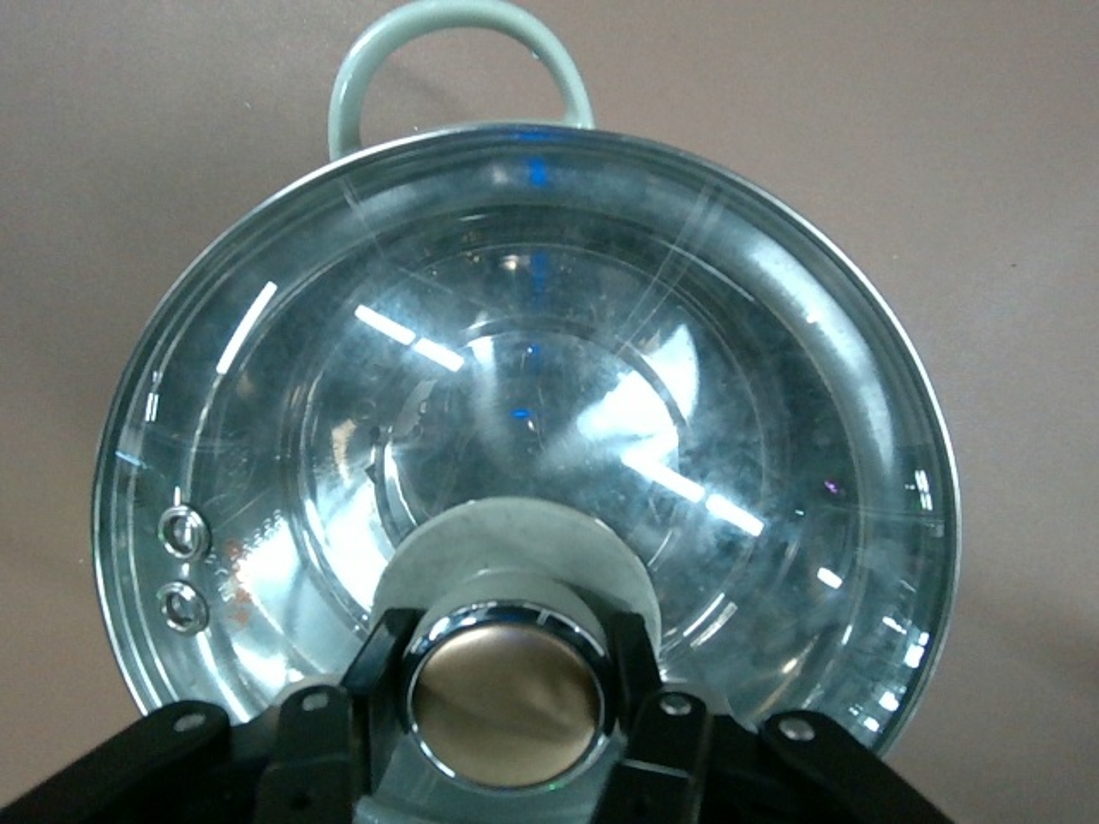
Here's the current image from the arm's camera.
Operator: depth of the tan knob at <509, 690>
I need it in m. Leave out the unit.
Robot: 0.133
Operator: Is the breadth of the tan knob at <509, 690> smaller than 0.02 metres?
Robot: no
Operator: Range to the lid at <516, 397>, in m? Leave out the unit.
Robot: 0.221
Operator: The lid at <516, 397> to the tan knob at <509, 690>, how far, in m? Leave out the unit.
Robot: 0.108
